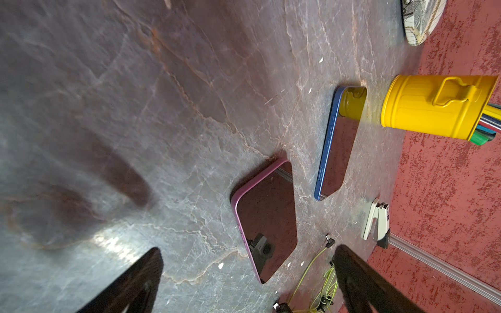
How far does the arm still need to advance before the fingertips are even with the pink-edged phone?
6.7 cm
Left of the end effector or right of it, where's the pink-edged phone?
Right
